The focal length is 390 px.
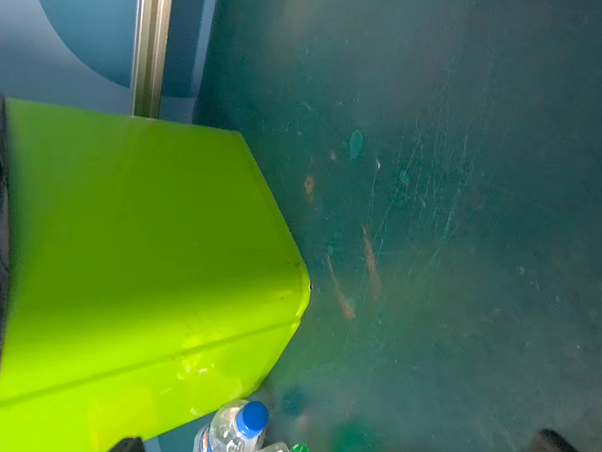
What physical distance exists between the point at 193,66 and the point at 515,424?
1.697 ft

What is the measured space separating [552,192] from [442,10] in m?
0.118

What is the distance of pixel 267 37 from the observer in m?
0.392

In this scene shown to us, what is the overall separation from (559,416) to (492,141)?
13.1 cm

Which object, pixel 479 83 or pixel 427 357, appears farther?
pixel 427 357

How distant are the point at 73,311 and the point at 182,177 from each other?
150 mm

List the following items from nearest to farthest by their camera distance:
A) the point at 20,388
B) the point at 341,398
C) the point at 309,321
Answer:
the point at 20,388, the point at 341,398, the point at 309,321

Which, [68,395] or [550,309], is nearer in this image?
[550,309]

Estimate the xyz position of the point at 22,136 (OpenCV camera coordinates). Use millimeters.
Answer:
(-214, -65, 313)

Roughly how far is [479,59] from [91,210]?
0.901ft

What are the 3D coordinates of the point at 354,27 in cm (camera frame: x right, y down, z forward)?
(4.0, -13.6, 28.5)

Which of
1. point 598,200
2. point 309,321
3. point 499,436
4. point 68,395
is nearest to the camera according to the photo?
point 598,200

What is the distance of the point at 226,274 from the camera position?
310mm

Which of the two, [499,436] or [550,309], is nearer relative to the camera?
[550,309]

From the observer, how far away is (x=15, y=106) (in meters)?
0.335

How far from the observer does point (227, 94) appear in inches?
18.83

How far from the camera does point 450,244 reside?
225 mm

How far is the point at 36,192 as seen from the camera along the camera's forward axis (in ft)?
0.931

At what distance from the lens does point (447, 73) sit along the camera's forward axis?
221 millimetres

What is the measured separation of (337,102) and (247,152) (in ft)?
0.503

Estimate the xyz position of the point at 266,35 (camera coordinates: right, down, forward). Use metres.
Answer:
(-0.033, -0.178, 0.394)

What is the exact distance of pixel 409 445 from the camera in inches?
10.21

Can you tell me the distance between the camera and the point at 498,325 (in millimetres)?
202
